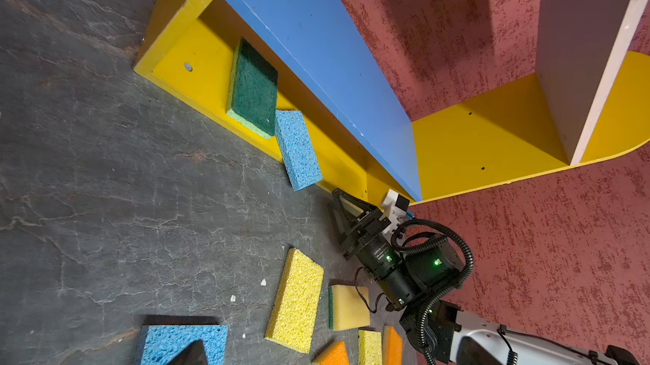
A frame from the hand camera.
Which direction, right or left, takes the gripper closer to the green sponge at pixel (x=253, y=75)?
left

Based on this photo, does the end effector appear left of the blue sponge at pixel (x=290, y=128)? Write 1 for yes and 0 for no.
0

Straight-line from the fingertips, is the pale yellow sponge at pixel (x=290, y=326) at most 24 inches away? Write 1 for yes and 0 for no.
1

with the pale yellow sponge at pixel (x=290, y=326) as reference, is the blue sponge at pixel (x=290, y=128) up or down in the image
up

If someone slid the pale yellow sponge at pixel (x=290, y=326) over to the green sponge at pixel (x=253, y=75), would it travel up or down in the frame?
up

